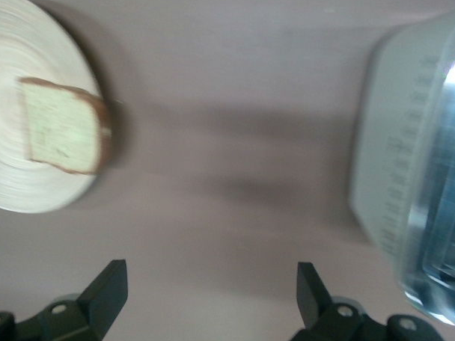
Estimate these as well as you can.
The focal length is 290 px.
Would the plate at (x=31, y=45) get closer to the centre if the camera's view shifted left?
yes
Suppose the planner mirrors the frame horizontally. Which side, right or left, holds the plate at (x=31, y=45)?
right
